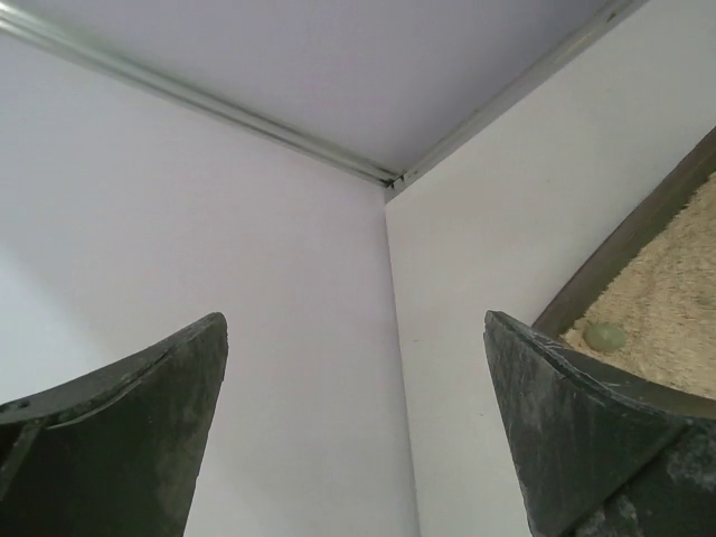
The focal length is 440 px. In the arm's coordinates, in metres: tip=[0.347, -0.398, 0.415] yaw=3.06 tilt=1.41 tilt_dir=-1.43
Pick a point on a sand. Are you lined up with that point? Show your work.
Sand: pixel (660, 299)
Where the gripper would land if lowered vertically: right of the picture
Error right in the picture: about -0.021 m
Error up in the picture: about 0.097 m
Picture right, in the arm's axes = (cos(yaw), sin(yaw)) = (cos(3.06), sin(3.06)) = (-0.997, 0.082)
Picture up, in the arm's axes = (-sin(yaw), cos(yaw)) = (-0.082, -0.997)
Move = error right * picture right + error up * picture up = -0.021 * (-0.997, 0.082) + 0.097 * (-0.082, -0.997) = (0.013, -0.098) m
New position = tip + move = (0.347, -0.398) + (0.013, -0.098) = (0.360, -0.496) m
Distance to move = sqrt(0.013^2 + (-0.098)^2) = 0.099 m
Lined up (within 0.02 m)? 0.099 >= 0.02, so no
